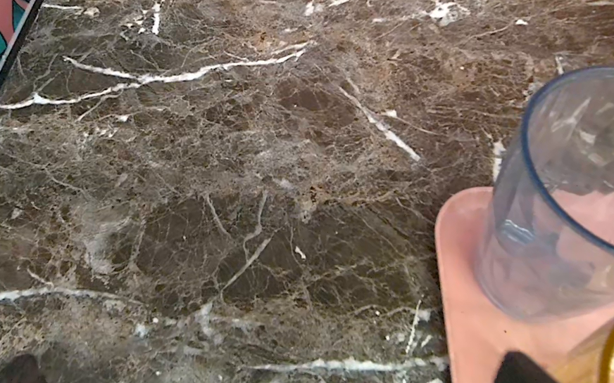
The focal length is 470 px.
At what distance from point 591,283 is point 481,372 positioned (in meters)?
0.11

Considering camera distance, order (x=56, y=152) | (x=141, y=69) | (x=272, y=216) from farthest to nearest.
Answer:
(x=141, y=69) → (x=56, y=152) → (x=272, y=216)

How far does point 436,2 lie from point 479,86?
9.0cm

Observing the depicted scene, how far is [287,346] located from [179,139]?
169mm

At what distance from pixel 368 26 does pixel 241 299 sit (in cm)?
24.2

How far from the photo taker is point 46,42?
426 mm

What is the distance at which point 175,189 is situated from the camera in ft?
1.18

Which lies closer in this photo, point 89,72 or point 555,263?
point 555,263

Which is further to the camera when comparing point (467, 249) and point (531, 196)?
point (467, 249)

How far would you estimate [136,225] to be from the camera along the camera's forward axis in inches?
13.71

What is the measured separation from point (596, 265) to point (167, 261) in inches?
9.86

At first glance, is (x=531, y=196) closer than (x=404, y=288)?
Yes

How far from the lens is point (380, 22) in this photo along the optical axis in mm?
414

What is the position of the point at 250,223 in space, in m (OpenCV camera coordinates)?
(-0.042, 0.019, 0.345)

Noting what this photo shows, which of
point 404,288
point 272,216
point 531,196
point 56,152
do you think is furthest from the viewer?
point 56,152

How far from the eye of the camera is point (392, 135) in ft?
1.21

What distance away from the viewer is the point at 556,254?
20.9cm

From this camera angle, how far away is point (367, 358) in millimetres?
310

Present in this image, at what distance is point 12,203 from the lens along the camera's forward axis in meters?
0.36

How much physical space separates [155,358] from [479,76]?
0.31 meters

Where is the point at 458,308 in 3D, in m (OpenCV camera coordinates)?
(0.090, 0.063, 0.315)

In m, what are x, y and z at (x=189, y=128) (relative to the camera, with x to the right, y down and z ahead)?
(-0.097, -0.050, 0.379)

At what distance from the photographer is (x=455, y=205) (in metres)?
0.34
